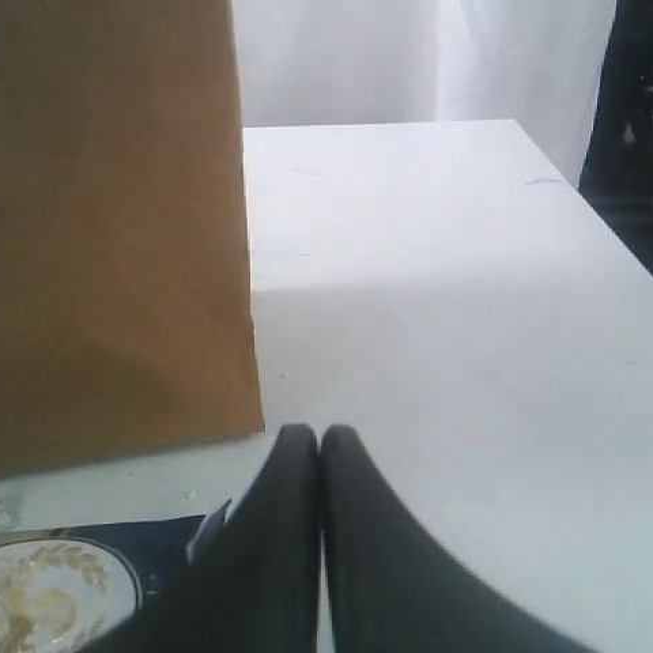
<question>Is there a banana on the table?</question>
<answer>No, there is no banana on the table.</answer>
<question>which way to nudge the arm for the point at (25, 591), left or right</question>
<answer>Left</answer>
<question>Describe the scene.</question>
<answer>A white tabletop fills much of the view, with a large plain brown object standing on the left. Dark gripper fingers reach in from the bottom, beside a dark blue item with a pale oval and gold decoration. A whitish, translucent sheet hangs behind the table.</answer>
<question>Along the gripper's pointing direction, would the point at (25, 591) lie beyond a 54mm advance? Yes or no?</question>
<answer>Yes</answer>
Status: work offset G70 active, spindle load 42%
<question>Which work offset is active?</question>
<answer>The active work offset is G70.</answer>
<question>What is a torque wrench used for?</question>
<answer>A torque wrench is used to tighten bolts or nuts to a set torque.</answer>
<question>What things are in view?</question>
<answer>In view are a white table, a large brown cardboard-like object, a dark item with a pale oval design, dark gripper fingers and a whitish sheet behind the table.</answer>
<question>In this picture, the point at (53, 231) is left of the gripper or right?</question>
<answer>Left</answer>
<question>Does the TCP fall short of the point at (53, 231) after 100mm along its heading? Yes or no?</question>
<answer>Yes</answer>
